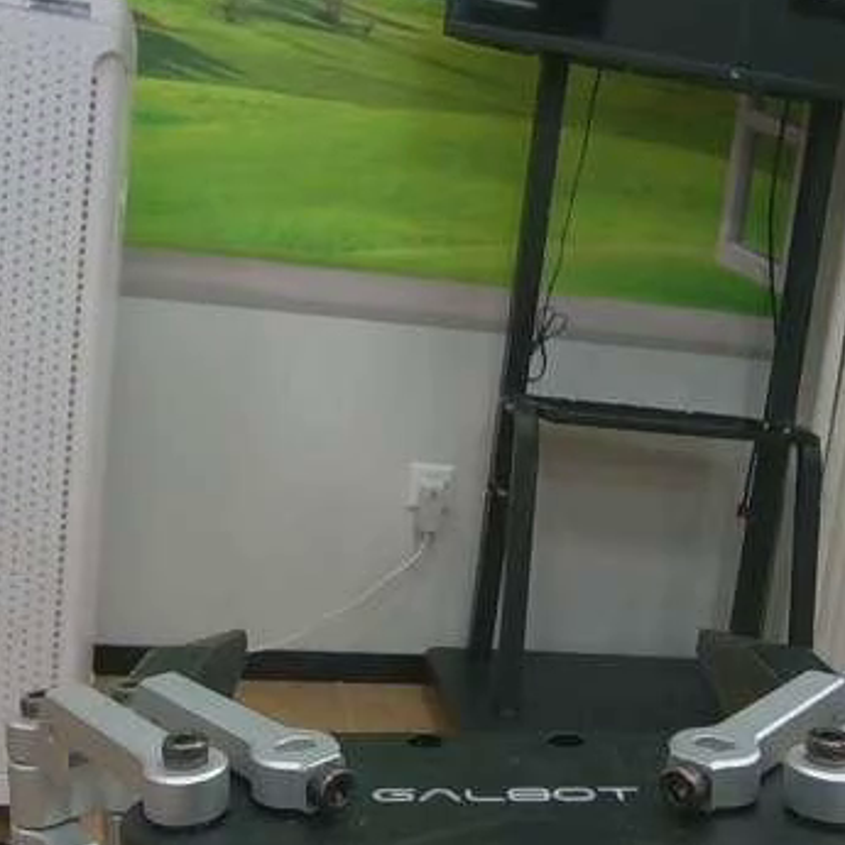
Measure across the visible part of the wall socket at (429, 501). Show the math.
Real size ≈ 12.9 cm
Edge pixels: (426, 533), (433, 465)
Apparent size = √((433 - 426)² + (533 - 465)²) = 68 px
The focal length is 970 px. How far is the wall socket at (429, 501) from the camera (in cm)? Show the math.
Depth = focal length · real size / apparent size = 970 · 12.9 / 68 = 184.0 cm
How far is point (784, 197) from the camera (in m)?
1.867
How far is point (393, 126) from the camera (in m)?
1.694
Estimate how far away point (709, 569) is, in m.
1.967
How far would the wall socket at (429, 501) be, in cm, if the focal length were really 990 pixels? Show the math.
Depth = focal length · real size / apparent size = 990 · 12.9 / 68 = 187.8 cm
